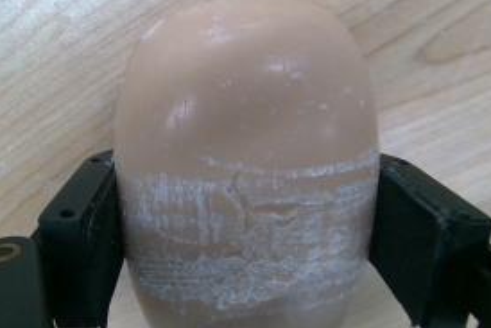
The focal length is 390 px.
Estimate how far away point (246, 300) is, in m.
0.08
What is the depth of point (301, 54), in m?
0.06
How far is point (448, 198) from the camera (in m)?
0.07
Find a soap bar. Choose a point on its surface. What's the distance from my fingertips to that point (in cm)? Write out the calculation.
Where the fingertips would meet: pixel (239, 179), depth ~ 11.2 cm
Soap bar: pixel (248, 135), depth ~ 6.3 cm
Forward = object depth - fingertip depth = 6.3 - 11.2 = -4.9 cm
Right of the fingertips ~ -0.3 cm
Down from the fingertips ~ -0.8 cm
Straight-line distance = sqrt(forward**2 + right**2 + down**2) = sqrt((-4.9)**2 + (-0.3)**2 + (-0.8)**2) = 5.0 cm
